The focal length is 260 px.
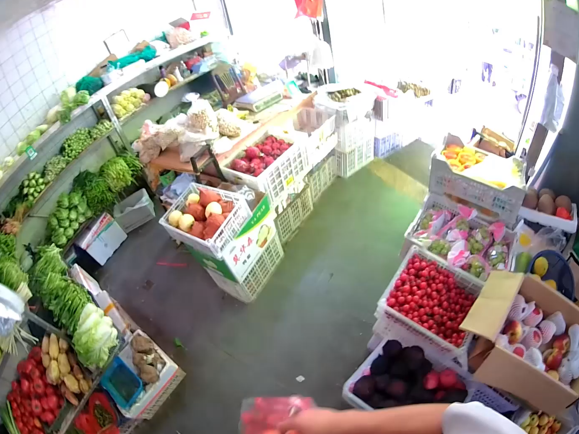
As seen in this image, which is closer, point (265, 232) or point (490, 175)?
point (490, 175)

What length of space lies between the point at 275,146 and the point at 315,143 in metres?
0.36

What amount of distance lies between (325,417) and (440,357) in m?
0.70

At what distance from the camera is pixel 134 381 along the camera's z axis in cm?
109.9

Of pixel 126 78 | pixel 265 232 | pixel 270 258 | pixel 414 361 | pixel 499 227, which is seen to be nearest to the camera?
pixel 414 361

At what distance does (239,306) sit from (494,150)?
2204 mm

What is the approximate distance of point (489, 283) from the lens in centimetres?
70.5

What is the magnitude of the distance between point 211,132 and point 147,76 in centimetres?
218.8

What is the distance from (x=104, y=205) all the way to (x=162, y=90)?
1.31 metres

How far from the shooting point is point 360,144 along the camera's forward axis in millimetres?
2336

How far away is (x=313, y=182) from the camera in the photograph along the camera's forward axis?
2191 mm

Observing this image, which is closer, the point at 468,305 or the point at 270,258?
the point at 468,305

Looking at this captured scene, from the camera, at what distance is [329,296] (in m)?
1.70

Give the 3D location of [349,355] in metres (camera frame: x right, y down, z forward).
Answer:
(0.386, 0.865, 1.425)

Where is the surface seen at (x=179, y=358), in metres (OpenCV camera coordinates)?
(-0.823, 1.061, 1.594)

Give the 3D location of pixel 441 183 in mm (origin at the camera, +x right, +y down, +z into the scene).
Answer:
(772, -177, 1140)

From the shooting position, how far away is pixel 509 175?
101.9 centimetres

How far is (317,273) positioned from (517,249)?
52.95 inches

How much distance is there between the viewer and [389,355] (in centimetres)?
90.2

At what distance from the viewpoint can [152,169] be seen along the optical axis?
1956 mm

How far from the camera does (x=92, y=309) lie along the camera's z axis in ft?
3.31

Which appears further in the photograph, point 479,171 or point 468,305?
point 479,171

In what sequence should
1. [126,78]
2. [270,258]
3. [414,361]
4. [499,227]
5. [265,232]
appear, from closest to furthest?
[414,361] → [499,227] → [265,232] → [270,258] → [126,78]
